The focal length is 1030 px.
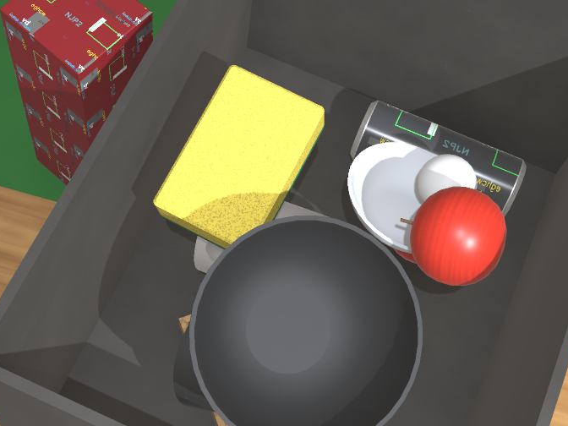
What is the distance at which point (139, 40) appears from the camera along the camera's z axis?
0.683m

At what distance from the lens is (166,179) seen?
68.3 cm

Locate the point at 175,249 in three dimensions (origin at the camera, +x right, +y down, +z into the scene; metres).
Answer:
(-0.086, 0.029, 0.819)

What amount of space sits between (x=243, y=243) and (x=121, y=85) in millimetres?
156

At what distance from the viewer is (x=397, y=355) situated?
2.149 ft

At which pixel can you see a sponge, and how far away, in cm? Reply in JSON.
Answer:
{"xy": [240, 158], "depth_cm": 68.4}

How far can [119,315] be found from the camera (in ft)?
2.596

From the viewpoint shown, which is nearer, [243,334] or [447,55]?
[243,334]

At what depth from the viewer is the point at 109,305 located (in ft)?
2.604

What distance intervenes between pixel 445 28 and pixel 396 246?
177 mm

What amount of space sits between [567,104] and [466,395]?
235 millimetres

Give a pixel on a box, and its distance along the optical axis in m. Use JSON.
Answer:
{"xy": [73, 68], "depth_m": 0.647}

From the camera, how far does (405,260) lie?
2.738 feet

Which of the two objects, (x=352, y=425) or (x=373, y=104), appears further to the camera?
(x=373, y=104)

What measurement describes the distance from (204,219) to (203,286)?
7.5 centimetres

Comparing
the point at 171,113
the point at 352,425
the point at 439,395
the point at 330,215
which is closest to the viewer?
the point at 352,425

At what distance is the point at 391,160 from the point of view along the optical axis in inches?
30.73

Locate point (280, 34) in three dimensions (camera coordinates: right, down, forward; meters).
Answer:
(-0.003, -0.151, 0.871)

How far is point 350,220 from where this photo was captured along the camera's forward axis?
845mm
